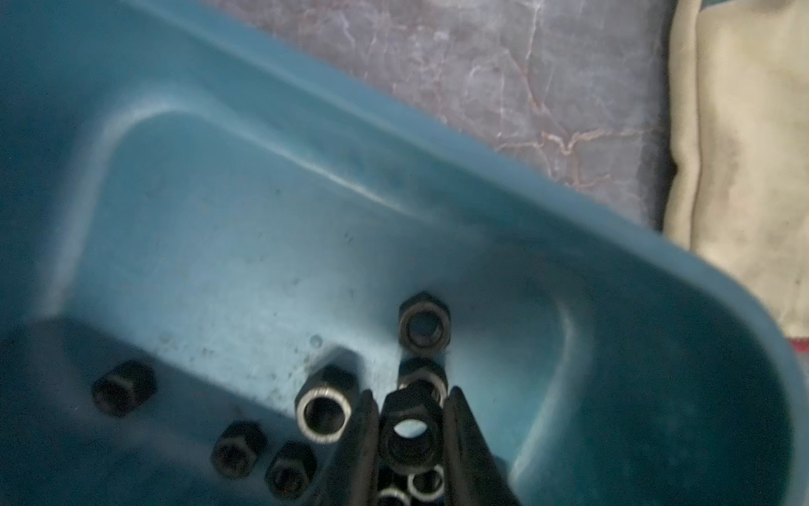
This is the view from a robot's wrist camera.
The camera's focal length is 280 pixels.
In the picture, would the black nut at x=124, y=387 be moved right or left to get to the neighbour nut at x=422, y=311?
Right.
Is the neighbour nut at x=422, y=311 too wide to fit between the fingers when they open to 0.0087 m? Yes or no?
Yes.
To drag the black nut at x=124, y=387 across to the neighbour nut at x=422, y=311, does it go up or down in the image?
Up.
